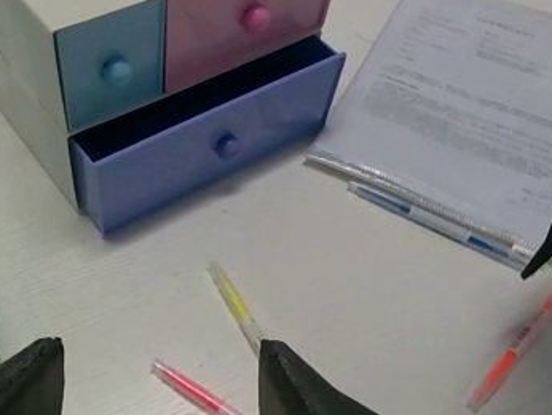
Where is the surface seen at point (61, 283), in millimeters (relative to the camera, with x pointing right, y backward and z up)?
(-152, -427, -53)

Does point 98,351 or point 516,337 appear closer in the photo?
point 98,351

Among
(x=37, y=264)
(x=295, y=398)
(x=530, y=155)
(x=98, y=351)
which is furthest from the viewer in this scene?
(x=530, y=155)

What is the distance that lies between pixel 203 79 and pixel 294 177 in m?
0.12

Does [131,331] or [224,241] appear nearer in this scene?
[131,331]

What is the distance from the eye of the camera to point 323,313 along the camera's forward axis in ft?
1.46

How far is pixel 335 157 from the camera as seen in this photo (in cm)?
54.2

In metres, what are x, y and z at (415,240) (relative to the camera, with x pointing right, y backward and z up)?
(0.106, -0.504, -0.026)

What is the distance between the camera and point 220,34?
448 mm

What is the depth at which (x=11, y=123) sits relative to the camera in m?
0.51

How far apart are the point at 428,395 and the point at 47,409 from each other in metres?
0.34

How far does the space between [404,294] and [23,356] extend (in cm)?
37.9

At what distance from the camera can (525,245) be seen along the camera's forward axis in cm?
51.2

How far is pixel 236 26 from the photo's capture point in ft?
1.49

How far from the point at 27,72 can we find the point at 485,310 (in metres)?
0.36

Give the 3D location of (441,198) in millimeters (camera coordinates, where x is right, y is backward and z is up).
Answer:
(131, -532, 5)

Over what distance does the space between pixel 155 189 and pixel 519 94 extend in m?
0.37

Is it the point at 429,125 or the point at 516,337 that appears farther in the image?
the point at 429,125

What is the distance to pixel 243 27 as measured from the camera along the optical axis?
457mm

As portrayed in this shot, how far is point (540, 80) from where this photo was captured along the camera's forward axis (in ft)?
2.14

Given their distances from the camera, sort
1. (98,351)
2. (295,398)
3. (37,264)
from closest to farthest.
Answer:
1. (295,398)
2. (98,351)
3. (37,264)

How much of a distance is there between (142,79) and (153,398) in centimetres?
21.1

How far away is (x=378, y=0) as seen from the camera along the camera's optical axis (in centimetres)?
71.4
